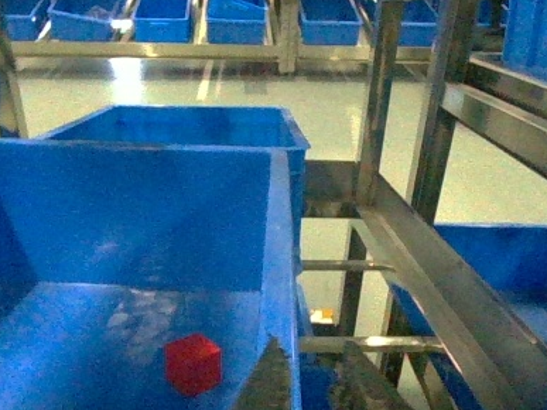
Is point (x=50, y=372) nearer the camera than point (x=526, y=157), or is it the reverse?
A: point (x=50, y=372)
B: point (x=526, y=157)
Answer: A
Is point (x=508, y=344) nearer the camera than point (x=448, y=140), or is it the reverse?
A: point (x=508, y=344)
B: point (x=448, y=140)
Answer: A
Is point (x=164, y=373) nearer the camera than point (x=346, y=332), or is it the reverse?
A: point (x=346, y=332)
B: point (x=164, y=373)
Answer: B
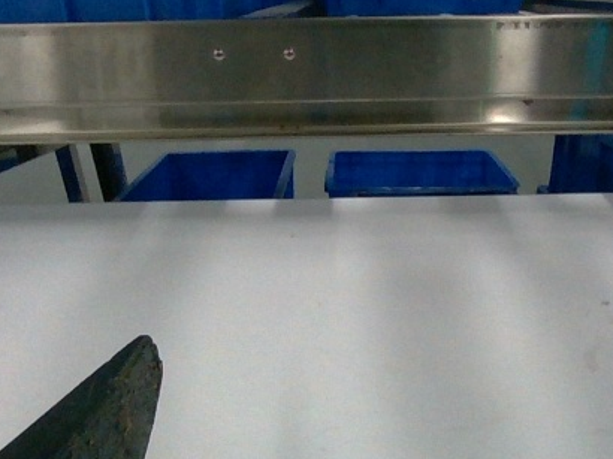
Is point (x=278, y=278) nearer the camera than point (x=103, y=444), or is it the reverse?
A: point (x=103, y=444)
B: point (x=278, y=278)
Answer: A
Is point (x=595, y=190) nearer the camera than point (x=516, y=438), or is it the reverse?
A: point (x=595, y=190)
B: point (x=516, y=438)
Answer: B
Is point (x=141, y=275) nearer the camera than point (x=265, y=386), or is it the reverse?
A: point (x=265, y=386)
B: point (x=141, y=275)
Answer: A
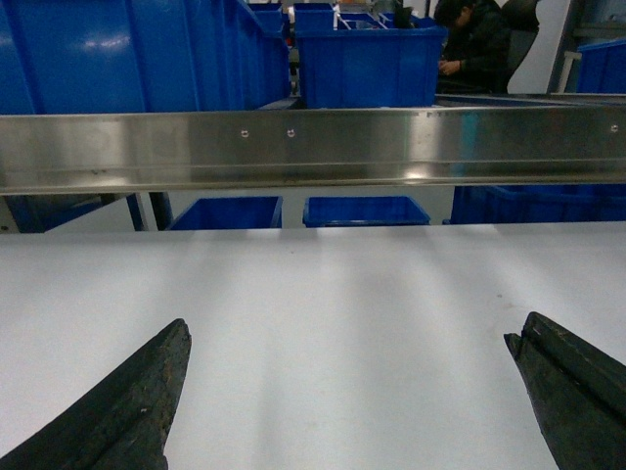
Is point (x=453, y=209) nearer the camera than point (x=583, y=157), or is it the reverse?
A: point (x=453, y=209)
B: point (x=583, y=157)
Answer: B
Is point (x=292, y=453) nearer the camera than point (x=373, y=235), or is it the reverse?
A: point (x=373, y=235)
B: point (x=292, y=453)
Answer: B
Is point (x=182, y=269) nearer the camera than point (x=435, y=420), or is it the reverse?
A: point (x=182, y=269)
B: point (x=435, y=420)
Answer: B
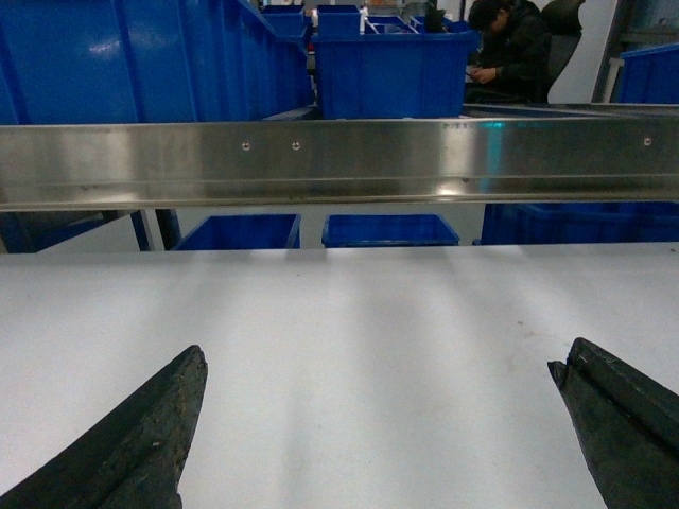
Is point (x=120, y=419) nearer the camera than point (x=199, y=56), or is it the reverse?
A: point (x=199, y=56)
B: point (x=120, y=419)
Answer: B
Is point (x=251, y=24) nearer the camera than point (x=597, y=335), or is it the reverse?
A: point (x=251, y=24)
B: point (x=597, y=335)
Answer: B
